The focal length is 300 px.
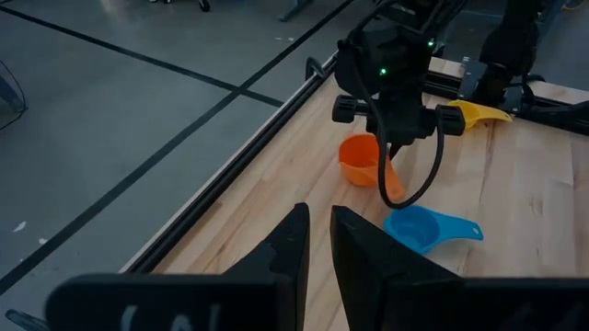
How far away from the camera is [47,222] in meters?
1.439

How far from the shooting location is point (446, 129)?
1.317 ft

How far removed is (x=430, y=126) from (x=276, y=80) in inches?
81.67

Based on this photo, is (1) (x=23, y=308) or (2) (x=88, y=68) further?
(2) (x=88, y=68)

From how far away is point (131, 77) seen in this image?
7.771ft

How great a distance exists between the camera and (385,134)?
14.45 inches

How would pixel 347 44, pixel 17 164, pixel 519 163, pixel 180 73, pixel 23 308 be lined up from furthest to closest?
pixel 180 73, pixel 17 164, pixel 23 308, pixel 519 163, pixel 347 44

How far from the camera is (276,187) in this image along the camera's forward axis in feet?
1.706

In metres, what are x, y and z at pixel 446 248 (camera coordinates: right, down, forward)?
(0.222, 0.119, 0.438)

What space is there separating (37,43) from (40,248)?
2430 millimetres

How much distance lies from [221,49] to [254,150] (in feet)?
8.010

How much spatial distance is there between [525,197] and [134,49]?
3.113 meters

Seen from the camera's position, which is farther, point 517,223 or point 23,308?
point 23,308

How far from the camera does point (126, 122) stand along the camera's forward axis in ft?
6.456

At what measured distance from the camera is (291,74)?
7.826 ft

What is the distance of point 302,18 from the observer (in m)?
3.174

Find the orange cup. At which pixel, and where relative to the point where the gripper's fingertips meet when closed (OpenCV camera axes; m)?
(362, 158), offset (0.107, -0.036, 0.421)

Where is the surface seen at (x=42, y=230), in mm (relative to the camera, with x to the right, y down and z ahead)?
(-1211, 296, 1406)
